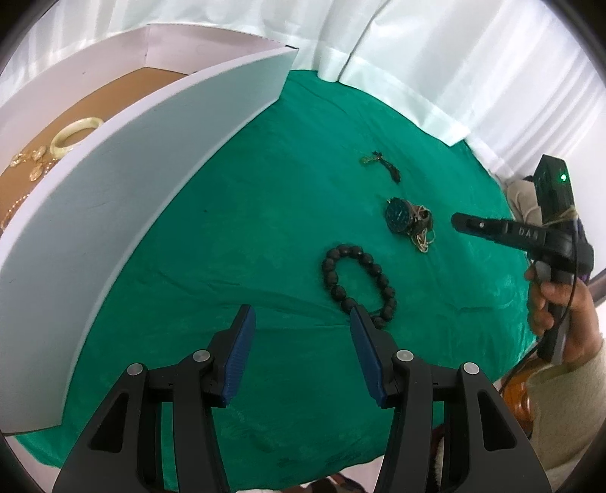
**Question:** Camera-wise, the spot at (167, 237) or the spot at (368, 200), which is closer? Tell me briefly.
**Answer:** The spot at (167, 237), I think.

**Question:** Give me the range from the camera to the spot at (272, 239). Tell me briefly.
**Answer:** 0.190 meters.

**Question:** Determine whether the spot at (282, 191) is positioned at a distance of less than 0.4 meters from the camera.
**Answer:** yep

